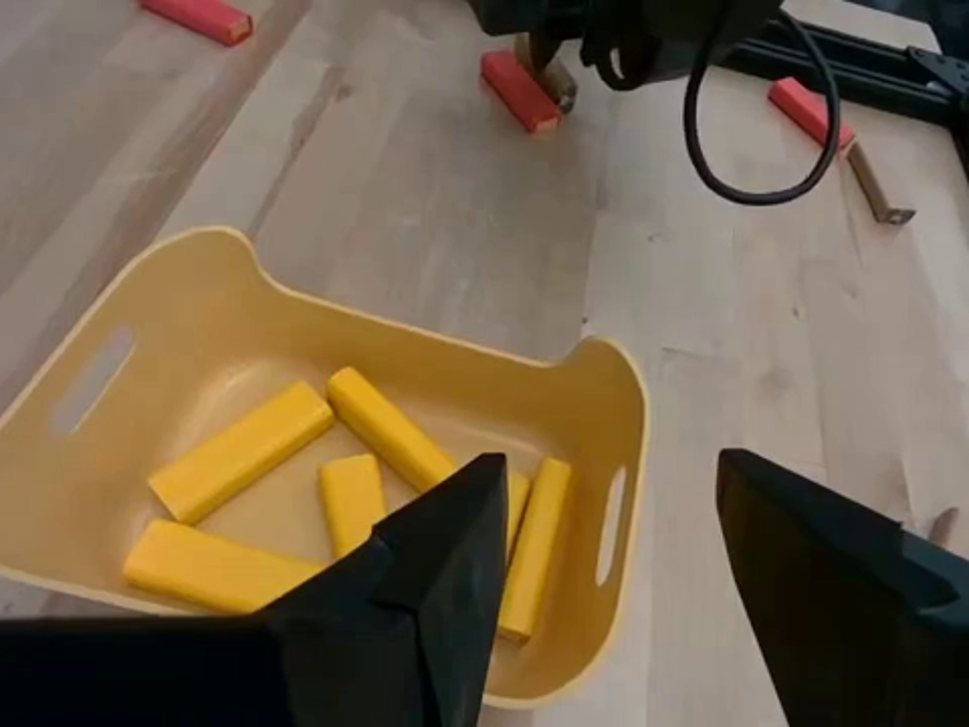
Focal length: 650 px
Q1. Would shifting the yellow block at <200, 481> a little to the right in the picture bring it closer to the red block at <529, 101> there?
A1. yes

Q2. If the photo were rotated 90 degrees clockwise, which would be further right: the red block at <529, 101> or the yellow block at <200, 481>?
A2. the red block

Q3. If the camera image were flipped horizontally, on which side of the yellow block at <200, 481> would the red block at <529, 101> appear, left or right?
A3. left

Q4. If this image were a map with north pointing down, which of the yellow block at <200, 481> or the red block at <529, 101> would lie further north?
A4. the yellow block

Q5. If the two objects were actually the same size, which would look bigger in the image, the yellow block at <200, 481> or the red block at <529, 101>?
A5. the yellow block

